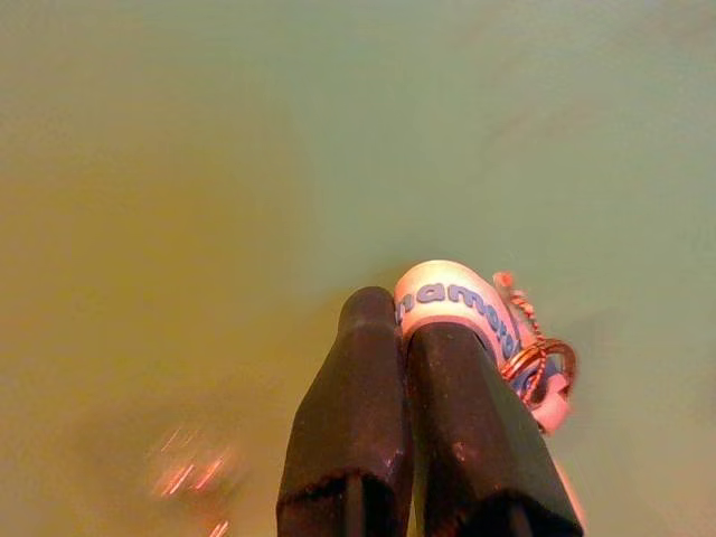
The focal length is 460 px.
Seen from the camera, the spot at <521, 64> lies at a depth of 11 cm.
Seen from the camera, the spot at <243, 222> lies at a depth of 11 cm.
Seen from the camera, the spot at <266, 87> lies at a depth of 10 cm.
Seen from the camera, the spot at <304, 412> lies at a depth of 7 cm.
